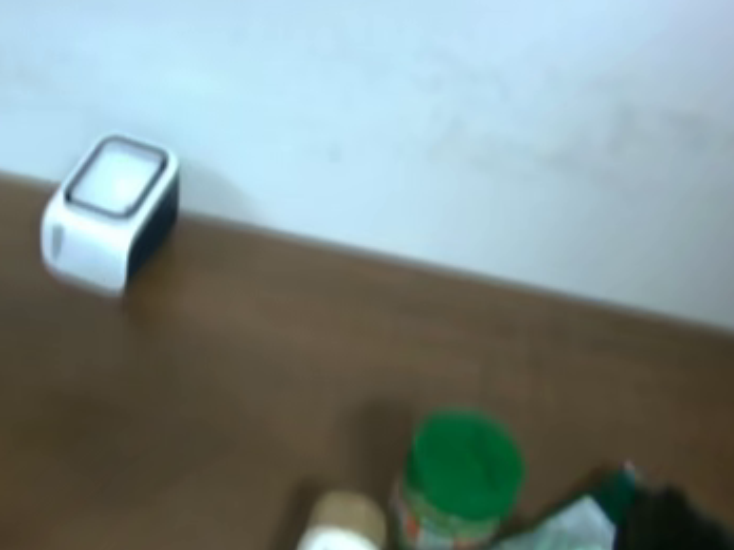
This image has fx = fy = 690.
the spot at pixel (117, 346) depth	532 mm
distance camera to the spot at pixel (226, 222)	684 mm
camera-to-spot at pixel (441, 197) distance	647 mm
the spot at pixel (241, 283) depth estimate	618 mm
